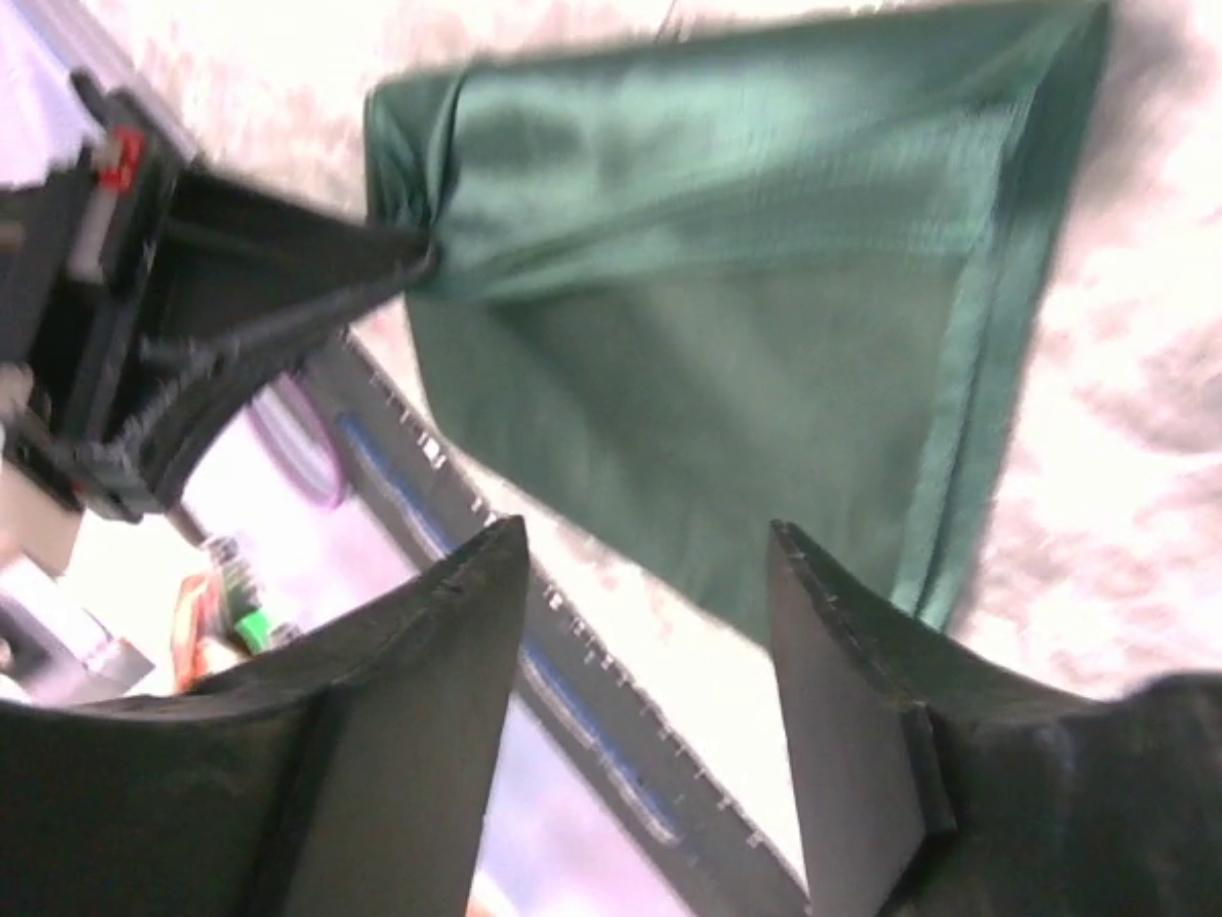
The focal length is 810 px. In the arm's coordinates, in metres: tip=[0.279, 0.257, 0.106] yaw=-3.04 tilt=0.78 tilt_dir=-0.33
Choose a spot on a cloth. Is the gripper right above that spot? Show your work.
Cloth: at (726, 302)
Going straight down, the gripper lands at: (884, 373)
Offset right in the picture ≈ -0.051 m
Offset up in the picture ≈ 0.005 m
Picture right, in the arm's axes = (cos(yaw), sin(yaw)) = (cos(-3.04), sin(-3.04)) = (-0.995, -0.101)
Picture up, in the arm's axes = (-sin(yaw), cos(yaw)) = (0.101, -0.995)
Move = offset right × picture right + offset up × picture up = -0.051 × (-0.995, -0.101) + 0.005 × (0.101, -0.995) = (0.051, 0.000) m
New position = tip + move = (0.279, 0.257) + (0.051, 0.000) = (0.330, 0.257) m
Distance to move = √(0.051² + 0.000²) = 0.051 m
Lined up (within 0.02 m)? 0.051 ≥ 0.02, so no
